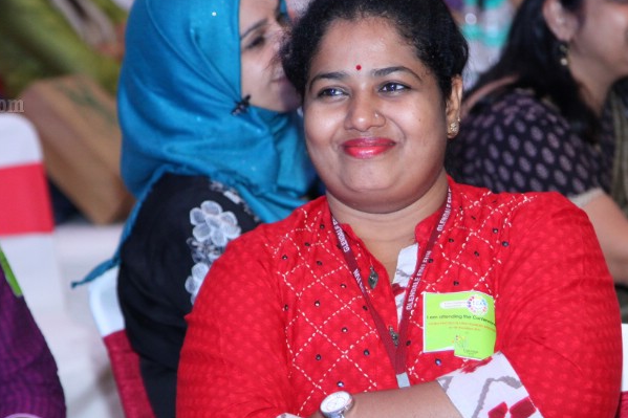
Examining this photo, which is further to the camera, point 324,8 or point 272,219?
point 272,219

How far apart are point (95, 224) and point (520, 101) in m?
1.88

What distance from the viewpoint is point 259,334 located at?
1.63 meters

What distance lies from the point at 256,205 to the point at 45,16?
8.25 feet

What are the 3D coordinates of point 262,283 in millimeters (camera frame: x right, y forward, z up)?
(-69, 1680, -101)

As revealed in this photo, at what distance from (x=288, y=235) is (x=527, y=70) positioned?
1.12 meters

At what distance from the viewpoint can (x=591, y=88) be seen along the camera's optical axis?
279 centimetres

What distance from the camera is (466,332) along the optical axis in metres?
1.65

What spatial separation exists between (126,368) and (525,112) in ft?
3.14

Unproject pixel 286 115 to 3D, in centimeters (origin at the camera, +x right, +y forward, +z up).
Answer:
(-5, 231, 17)

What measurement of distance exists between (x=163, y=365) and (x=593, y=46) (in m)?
1.28

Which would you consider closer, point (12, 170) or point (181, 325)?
point (181, 325)

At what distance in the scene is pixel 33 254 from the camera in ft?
10.1

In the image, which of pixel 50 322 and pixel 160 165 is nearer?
pixel 160 165

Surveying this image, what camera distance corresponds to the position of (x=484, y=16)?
4757 millimetres

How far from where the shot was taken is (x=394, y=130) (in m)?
1.73

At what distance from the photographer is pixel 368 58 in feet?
5.68

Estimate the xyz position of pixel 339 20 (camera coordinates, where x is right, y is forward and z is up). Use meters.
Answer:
(0.04, 1.76, 0.27)

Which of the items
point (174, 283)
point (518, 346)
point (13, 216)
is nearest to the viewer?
point (518, 346)

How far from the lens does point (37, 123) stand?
155 inches

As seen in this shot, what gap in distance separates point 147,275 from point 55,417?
0.27 metres

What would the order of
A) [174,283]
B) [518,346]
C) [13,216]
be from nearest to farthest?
1. [518,346]
2. [174,283]
3. [13,216]

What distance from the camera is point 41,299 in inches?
124
